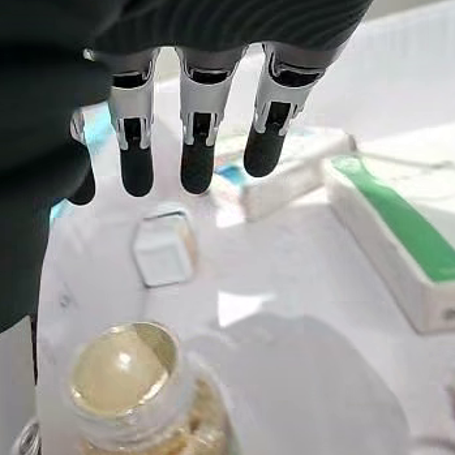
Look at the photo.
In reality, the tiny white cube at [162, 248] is 5.4 cm wide.
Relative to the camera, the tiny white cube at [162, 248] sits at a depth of 32.8 cm.
